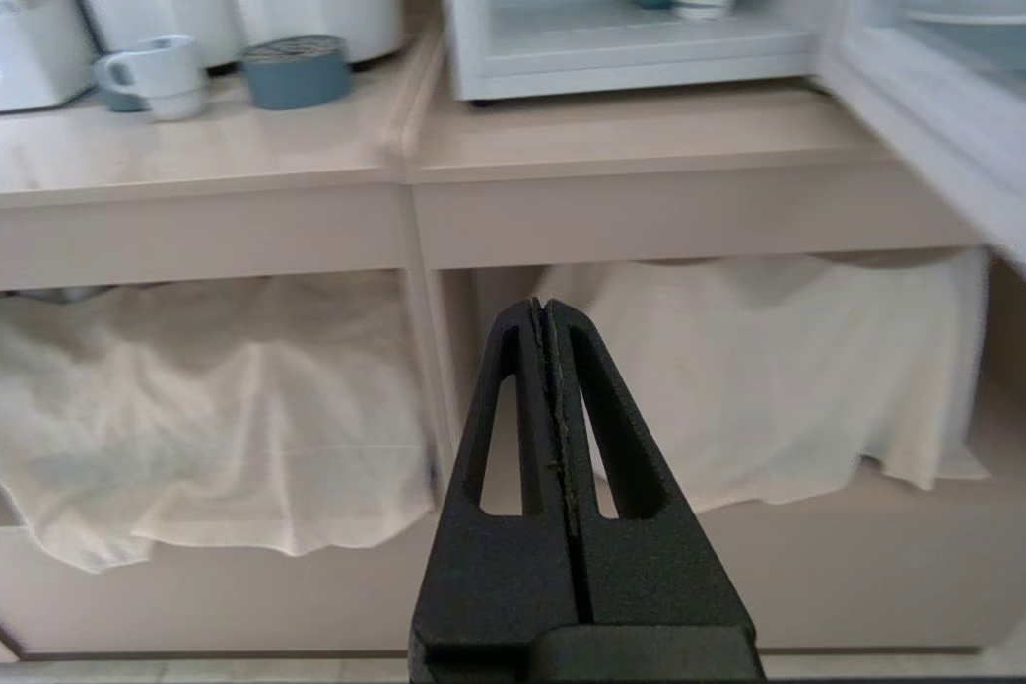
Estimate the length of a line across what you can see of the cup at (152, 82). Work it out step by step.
True size ~ 9.0 cm
Edges: (120, 93), (201, 68)
Apparent size = sqrt((201 - 120)**2 + (93 - 68)**2) = 85 px
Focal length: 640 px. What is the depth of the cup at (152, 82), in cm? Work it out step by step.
Depth = focal length * true size / apparent size = 640 * 9.0 / 85 = 67.8 cm
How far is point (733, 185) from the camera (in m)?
0.544
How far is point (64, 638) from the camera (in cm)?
107.9
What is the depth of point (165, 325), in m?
0.859
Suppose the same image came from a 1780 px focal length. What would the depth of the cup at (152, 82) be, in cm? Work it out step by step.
Depth = focal length * true size / apparent size = 1780 * 9.0 / 85 = 188.5 cm
